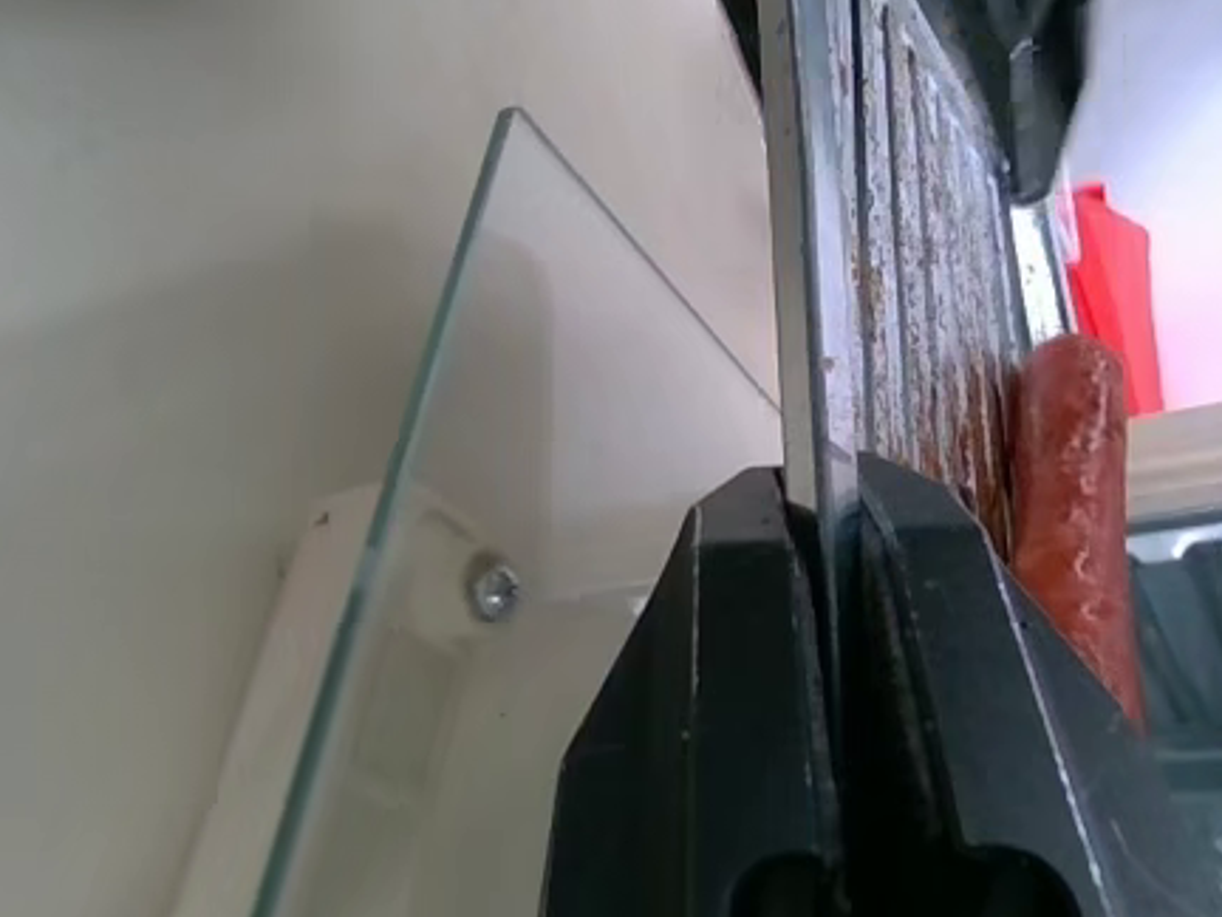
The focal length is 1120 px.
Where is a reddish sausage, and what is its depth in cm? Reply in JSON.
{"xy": [1073, 383], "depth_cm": 14.6}
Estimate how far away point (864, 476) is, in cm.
8.0
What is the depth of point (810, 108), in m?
0.083
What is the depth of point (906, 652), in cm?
6.6
